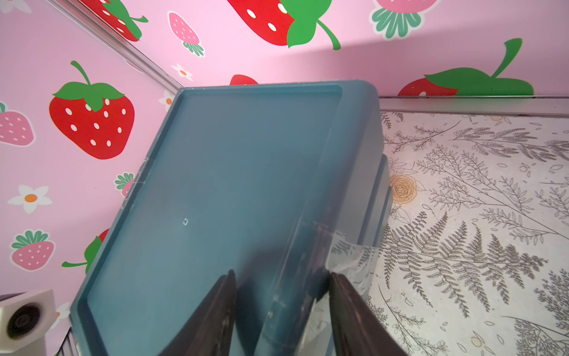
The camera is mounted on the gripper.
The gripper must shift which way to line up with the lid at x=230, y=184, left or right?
Left
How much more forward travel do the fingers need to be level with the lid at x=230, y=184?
0.048 meters
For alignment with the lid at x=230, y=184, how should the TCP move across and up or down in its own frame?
Left by 0.033 meters and up by 0.025 meters
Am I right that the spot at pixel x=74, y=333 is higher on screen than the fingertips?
No
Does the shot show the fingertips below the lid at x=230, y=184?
Yes
